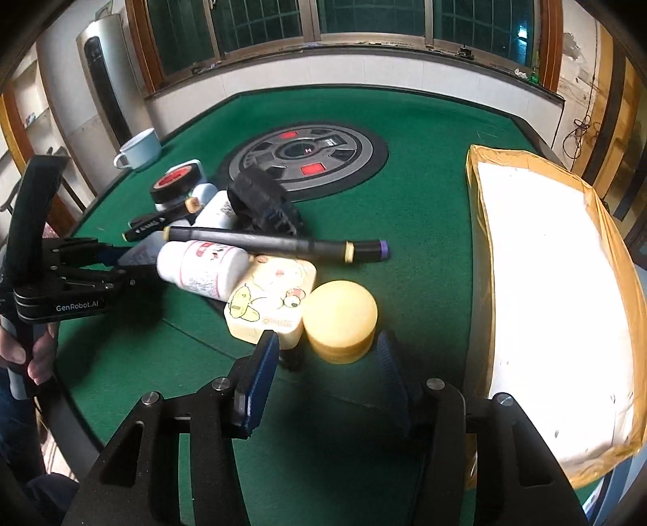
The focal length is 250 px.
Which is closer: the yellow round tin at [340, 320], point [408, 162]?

yellow round tin at [340, 320]

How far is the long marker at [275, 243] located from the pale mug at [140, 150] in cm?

41.3

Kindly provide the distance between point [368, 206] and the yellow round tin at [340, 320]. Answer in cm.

13.1

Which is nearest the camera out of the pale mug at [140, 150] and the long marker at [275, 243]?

long marker

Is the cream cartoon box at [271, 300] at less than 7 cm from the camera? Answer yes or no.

no

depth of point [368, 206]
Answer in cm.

22.1

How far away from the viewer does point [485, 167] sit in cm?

19.3

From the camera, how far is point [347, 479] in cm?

10.0

